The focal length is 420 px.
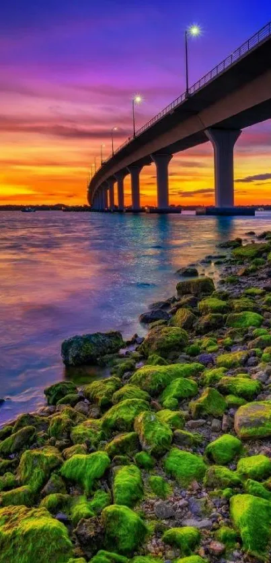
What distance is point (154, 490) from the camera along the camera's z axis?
2986 millimetres

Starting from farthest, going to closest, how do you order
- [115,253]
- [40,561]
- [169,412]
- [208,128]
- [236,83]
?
1. [208,128]
2. [236,83]
3. [115,253]
4. [169,412]
5. [40,561]

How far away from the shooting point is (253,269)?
12.3 meters

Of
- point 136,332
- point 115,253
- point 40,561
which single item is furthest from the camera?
point 115,253

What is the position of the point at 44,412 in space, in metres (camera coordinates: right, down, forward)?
(-1.05, 1.52, 4.83)

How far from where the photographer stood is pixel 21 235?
1843 inches

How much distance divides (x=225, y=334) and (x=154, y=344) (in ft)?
3.86

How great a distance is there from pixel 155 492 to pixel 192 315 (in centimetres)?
466

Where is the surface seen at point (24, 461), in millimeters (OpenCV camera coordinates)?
(-890, 1445, 3348)

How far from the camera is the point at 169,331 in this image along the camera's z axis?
20.9 ft

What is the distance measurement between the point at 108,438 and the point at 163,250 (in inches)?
830

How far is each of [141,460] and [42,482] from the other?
773 mm

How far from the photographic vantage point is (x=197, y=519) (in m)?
2.63

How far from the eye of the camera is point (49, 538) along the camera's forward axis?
243cm

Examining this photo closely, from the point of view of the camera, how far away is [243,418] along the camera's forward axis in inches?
140

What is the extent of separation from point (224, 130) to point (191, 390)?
52.7 m

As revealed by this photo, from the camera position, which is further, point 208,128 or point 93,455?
point 208,128

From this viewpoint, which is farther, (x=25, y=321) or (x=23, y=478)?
(x=25, y=321)

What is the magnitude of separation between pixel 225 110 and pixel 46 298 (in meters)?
39.0

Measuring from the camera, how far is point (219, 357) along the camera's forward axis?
5375 mm

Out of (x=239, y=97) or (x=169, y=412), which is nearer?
(x=169, y=412)

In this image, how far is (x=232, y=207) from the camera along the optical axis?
5669cm

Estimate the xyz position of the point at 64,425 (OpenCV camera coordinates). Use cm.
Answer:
(-67, 137, 395)
